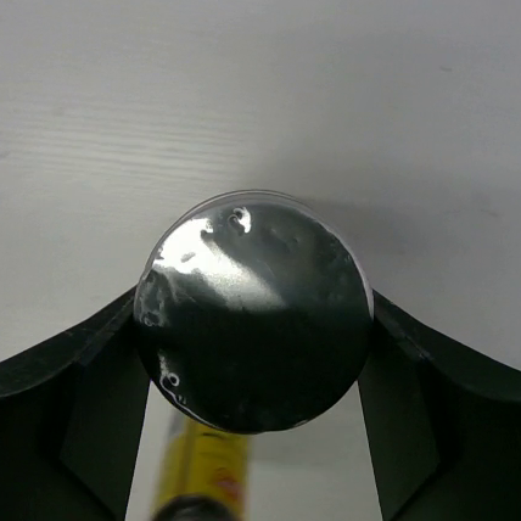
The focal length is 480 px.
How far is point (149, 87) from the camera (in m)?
0.259
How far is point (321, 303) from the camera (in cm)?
10.9
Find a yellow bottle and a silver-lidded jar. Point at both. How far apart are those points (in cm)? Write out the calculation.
Yellow bottle: at (199, 475), depth ~ 21.3 cm
Silver-lidded jar: at (255, 303), depth ~ 10.8 cm
Difference in the image plane ~ 9.7 cm
Depth difference = 21.3 - 10.8 = 10.5 cm
Total distance = sqrt(difference in the image plane**2 + depth difference**2) = sqrt(9.7**2 + 10.5**2) = 14.3 cm
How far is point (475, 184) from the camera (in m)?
0.266
